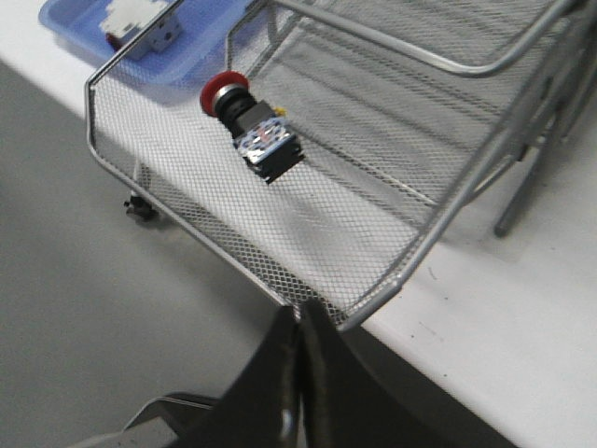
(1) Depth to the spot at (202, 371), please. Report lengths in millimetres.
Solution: That's 1116 millimetres.
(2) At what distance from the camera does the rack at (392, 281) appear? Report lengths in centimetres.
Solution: 22.6 centimetres, roughly.
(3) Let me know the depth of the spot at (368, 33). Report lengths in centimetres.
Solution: Close to 25.7 centimetres.
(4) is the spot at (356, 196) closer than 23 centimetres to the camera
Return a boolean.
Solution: False
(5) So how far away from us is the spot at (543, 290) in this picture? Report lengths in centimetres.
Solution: About 32.7 centimetres.
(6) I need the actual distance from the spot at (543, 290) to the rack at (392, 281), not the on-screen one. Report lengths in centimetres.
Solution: Just about 16.4 centimetres.
